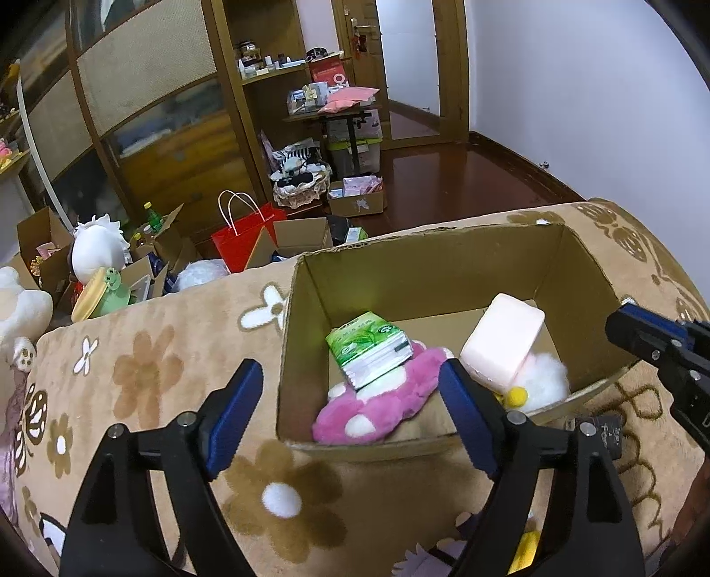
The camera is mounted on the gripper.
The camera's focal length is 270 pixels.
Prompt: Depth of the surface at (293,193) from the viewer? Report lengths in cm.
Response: Around 106.7 cm.

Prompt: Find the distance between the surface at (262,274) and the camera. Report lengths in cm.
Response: Around 37.5 cm.

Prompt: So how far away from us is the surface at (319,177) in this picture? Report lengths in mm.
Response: Around 1105 mm.

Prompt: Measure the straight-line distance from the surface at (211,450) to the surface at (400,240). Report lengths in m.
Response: Around 0.183 m.

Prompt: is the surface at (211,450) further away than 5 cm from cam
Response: Yes.

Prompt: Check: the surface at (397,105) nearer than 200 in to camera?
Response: Yes.

